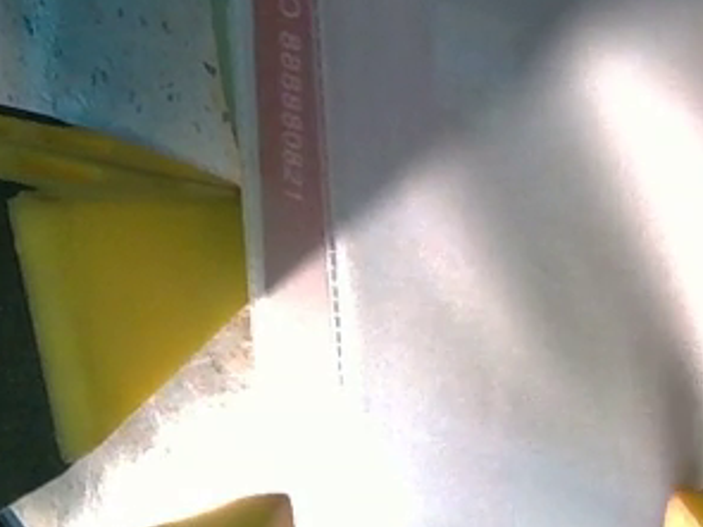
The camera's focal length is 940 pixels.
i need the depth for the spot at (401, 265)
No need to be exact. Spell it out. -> One hundred six millimetres.
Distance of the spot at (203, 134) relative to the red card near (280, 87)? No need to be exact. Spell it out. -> Forty-six millimetres.
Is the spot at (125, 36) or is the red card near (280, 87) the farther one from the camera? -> The spot at (125, 36).
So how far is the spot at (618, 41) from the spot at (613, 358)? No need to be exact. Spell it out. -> Thirty-one millimetres.
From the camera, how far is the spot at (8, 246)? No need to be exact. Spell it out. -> One hundred eleven millimetres.
